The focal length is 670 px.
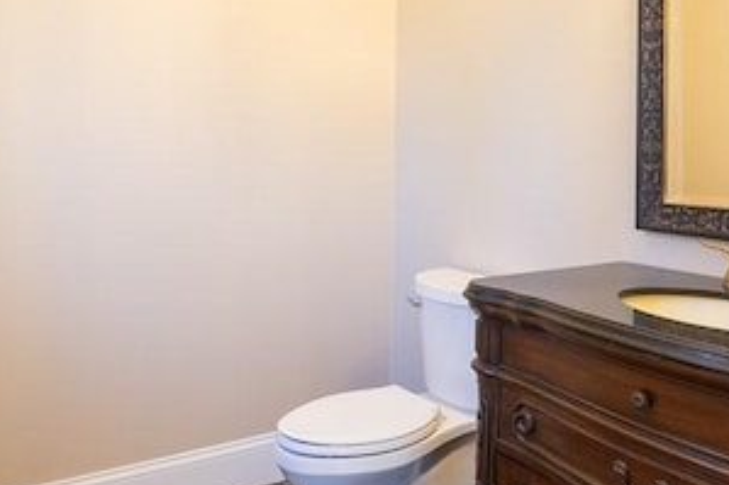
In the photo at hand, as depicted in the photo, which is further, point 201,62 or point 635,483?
point 201,62

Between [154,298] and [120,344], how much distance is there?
177mm

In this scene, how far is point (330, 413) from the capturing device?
1961 mm

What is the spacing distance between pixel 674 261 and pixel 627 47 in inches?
22.5

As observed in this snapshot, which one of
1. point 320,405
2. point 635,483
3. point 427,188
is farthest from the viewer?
point 427,188

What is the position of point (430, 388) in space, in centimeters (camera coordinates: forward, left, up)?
(220, -21, -45)

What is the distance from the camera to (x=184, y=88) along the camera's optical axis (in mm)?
2258

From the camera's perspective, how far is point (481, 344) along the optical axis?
154 cm

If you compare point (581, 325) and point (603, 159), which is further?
point (603, 159)

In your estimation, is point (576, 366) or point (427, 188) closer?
point (576, 366)

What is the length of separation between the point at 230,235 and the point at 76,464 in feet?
2.81

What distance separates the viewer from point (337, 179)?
2.60 meters

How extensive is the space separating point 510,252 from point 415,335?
2.12ft

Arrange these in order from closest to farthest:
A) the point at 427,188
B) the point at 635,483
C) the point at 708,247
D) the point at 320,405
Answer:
the point at 635,483 < the point at 708,247 < the point at 320,405 < the point at 427,188

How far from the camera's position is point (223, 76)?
7.60ft

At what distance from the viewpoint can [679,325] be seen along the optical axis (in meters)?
1.17

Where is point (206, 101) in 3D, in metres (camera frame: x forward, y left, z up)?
(2.30, 0.55, 0.50)

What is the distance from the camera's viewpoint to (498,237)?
7.24 feet

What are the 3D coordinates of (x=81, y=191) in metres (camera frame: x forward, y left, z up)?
(2.14, 0.89, 0.17)

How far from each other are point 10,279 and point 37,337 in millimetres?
202

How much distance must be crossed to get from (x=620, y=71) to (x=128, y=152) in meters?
1.54

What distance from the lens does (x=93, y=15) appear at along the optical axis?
6.79 feet

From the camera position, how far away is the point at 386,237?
274 centimetres
